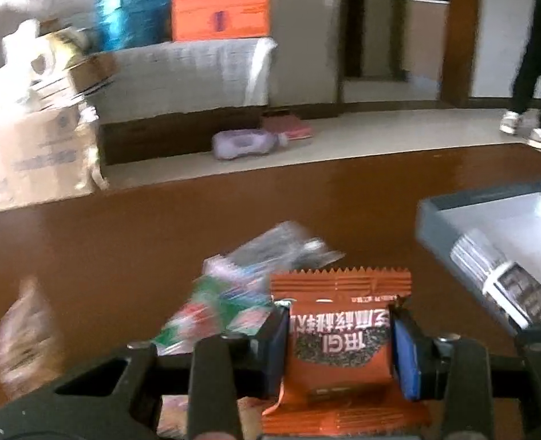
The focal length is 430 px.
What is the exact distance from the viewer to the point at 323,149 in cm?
198.4

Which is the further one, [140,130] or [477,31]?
[477,31]

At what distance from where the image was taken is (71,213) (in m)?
0.486

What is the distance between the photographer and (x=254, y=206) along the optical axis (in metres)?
0.487

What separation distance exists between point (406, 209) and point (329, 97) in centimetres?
212.6

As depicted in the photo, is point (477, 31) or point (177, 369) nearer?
point (177, 369)

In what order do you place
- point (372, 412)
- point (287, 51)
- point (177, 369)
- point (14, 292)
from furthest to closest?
point (287, 51)
point (14, 292)
point (372, 412)
point (177, 369)

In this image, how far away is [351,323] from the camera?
0.445ft

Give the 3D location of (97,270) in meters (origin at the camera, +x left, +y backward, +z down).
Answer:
(0.168, -0.385, 0.048)

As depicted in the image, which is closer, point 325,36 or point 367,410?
point 367,410

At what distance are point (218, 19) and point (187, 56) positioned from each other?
0.696 ft

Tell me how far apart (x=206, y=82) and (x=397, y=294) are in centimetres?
184.6

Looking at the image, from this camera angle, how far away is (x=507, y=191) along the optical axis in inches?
16.23

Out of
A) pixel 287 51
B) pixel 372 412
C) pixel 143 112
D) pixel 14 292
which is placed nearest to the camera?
pixel 372 412

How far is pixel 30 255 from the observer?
1.341 feet

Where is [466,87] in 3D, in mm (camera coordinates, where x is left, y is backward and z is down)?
(-1371, -2695, -954)

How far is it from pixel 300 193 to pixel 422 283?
207 mm

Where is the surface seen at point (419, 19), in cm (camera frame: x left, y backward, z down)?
(-123.5, -321.7, -174.4)

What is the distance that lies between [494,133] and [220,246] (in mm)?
2390

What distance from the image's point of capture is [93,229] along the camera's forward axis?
45.4cm

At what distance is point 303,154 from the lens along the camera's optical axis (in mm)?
1923

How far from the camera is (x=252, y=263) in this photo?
35.6 cm

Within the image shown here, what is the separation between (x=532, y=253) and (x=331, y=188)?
25.0cm
